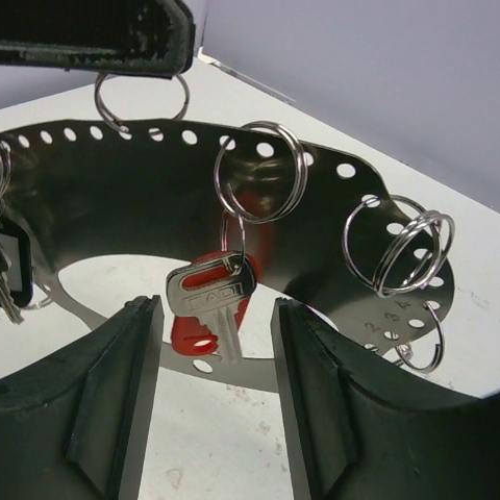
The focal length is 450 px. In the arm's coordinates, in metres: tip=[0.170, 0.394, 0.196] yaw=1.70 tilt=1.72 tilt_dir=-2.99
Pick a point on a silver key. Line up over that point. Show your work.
Silver key: pixel (208, 302)
Where the gripper would land: (216, 304)
Error right in the picture ≈ -0.003 m
Error up in the picture ≈ -0.009 m
Picture right, in the arm's axes = (cos(yaw), sin(yaw)) = (cos(1.70), sin(1.70)) = (-0.129, 0.992)
Picture up, in the arm's axes = (-sin(yaw), cos(yaw)) = (-0.992, -0.129)
Move = error right * picture right + error up * picture up = -0.003 * (-0.129, 0.992) + (-0.009) * (-0.992, -0.129) = (0.009, -0.002) m
Target = tip + move = (0.170, 0.394) + (0.009, -0.002) = (0.179, 0.392) m
Distance to move = sqrt(0.009^2 + (-0.002)^2) = 0.009 m
Lined up already (within 0.02 m)? 0.009 < 0.02, so yes
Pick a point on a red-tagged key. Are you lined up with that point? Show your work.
Red-tagged key: pixel (194, 341)
Where the gripper would land: (216, 304)
Error right in the picture ≈ -0.005 m
Error up in the picture ≈ -0.010 m
Picture right, in the arm's axes = (cos(yaw), sin(yaw)) = (cos(1.70), sin(1.70)) = (-0.129, 0.992)
Picture up, in the arm's axes = (-sin(yaw), cos(yaw)) = (-0.992, -0.129)
Move = error right * picture right + error up * picture up = -0.005 * (-0.129, 0.992) + (-0.010) * (-0.992, -0.129) = (0.011, -0.004) m
Target = tip + move = (0.170, 0.394) + (0.011, -0.004) = (0.181, 0.390) m
Distance to move = sqrt(0.011^2 + (-0.004)^2) = 0.012 m
Lined up (within 0.02 m)? 0.012 < 0.02, so yes
